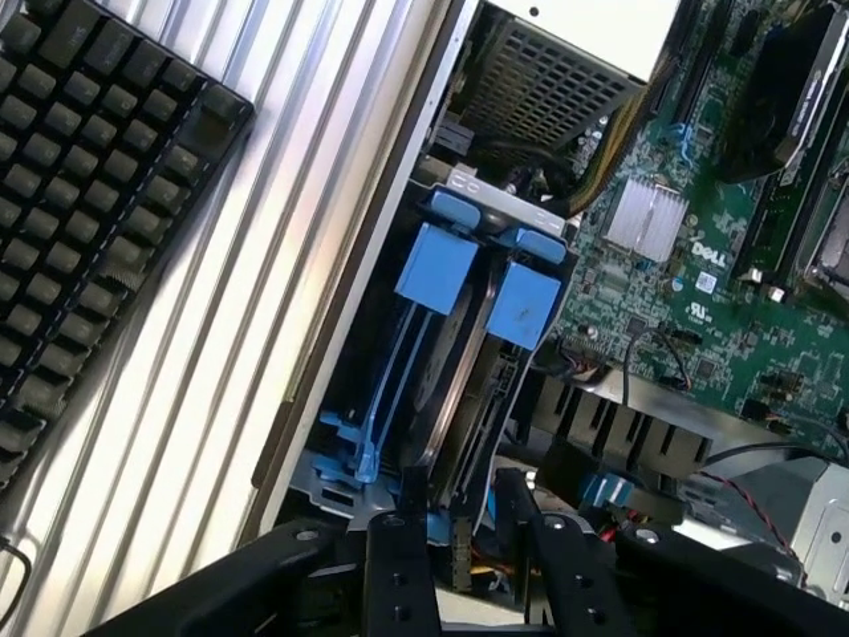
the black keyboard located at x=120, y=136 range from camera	11.0in.
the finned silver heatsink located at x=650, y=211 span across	1.8in.
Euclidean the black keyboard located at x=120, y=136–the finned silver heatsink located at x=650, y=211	12.3in.
